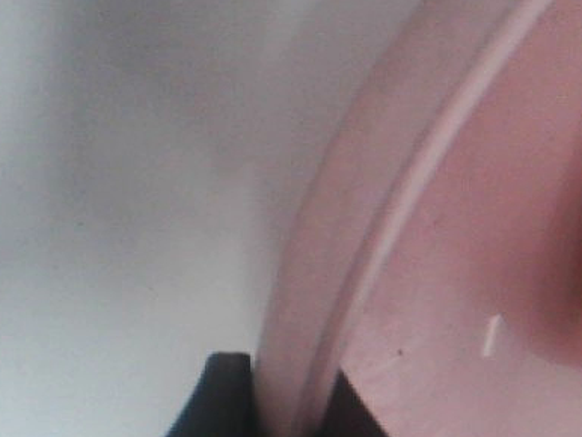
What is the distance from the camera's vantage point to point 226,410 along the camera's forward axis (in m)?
0.095

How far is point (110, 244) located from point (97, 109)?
28 mm

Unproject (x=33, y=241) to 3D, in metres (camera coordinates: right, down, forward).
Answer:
(-0.050, 0.005, 0.146)

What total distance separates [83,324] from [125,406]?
2.3cm

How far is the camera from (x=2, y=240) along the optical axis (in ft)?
0.469

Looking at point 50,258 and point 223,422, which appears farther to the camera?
point 50,258

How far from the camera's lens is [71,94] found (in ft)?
0.461

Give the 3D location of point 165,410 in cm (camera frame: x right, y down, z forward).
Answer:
(-2.9, 4.4, 17.2)

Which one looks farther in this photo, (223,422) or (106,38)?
(106,38)

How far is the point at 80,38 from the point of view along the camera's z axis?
0.453ft

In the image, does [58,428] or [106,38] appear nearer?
[106,38]

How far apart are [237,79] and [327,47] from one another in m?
0.022

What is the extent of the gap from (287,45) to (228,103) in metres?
0.018

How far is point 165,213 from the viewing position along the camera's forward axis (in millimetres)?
157

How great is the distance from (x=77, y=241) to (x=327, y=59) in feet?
0.217

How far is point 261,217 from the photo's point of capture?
16.9 centimetres

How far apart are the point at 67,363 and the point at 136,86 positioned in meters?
0.060

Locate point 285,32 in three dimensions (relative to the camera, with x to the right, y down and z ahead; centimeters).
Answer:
(-0.1, -3.9, 15.8)

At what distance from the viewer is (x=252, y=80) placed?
6.20 inches

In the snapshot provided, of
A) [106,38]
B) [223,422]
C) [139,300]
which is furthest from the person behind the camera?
[139,300]

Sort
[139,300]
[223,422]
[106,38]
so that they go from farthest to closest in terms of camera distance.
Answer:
[139,300] > [106,38] > [223,422]

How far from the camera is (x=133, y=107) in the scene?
0.482 feet

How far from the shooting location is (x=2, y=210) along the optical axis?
141 millimetres
